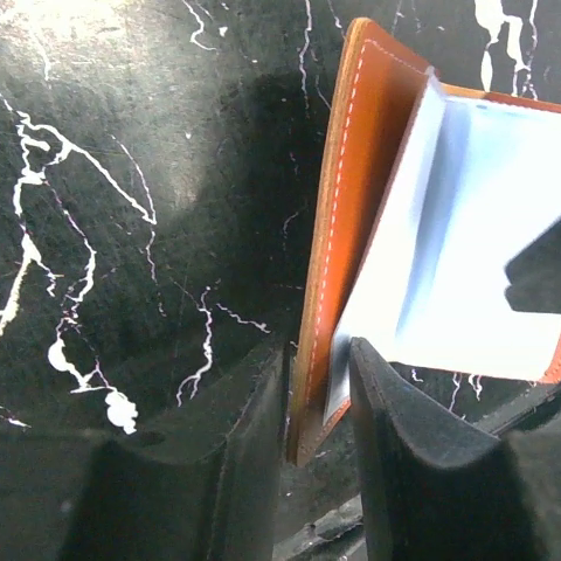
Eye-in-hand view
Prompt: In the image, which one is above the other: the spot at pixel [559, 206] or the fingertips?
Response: the spot at pixel [559, 206]

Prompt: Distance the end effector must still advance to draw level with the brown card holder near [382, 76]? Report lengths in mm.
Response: 28

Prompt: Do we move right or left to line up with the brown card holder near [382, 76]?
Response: right

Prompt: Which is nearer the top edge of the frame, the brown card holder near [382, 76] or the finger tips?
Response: the brown card holder near [382, 76]

